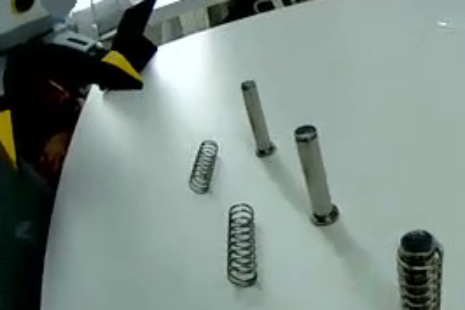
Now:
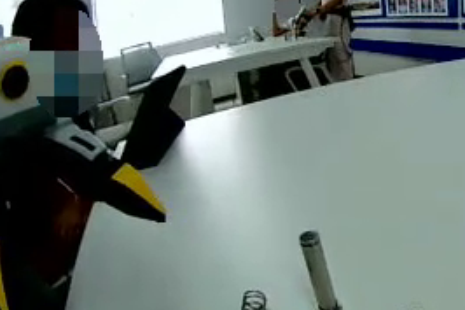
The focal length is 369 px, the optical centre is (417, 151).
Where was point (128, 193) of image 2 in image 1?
[117, 71]
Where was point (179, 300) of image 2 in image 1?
[153, 162]
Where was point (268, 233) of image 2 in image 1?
[228, 110]
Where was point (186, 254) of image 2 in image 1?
[160, 133]
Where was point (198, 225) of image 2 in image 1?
[171, 113]
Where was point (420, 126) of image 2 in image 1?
[367, 30]
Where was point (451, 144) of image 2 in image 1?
[392, 41]
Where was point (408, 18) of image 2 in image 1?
out of view
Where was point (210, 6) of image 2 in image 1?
out of view
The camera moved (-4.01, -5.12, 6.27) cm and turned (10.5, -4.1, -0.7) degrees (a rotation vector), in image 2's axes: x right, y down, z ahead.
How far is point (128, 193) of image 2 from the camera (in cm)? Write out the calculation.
In image 1: (117, 71)
Lens distortion: too large to triangulate
Depth by eye ≈ 18.0 cm
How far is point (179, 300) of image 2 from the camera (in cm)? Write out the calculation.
In image 1: (153, 162)
Lens distortion: too large to triangulate
Depth by eye ≈ 21.0 cm
